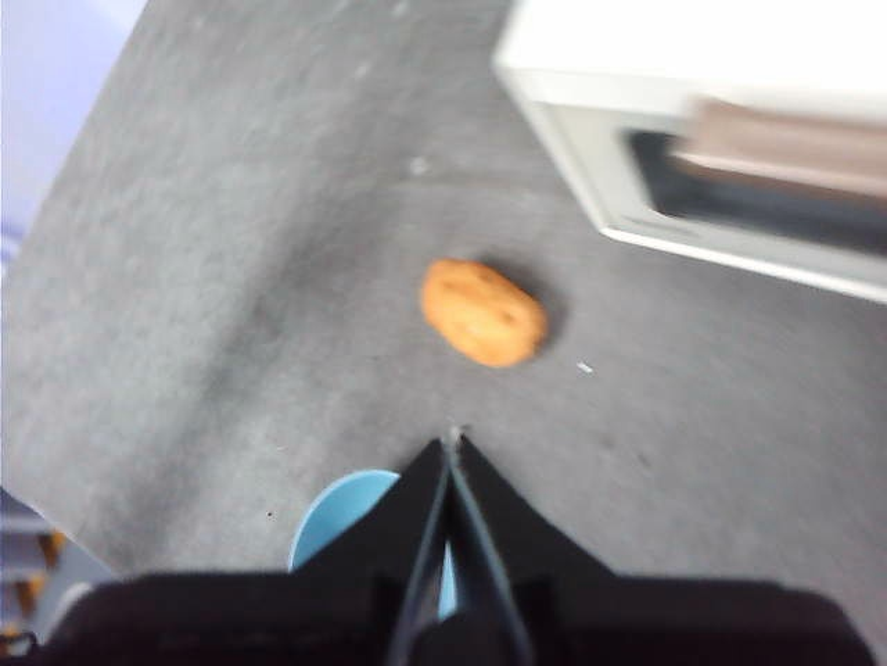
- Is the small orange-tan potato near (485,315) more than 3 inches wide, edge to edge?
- Nope
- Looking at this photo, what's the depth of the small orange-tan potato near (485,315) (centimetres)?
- 39.9 centimetres
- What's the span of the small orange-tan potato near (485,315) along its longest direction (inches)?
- 3.6 inches
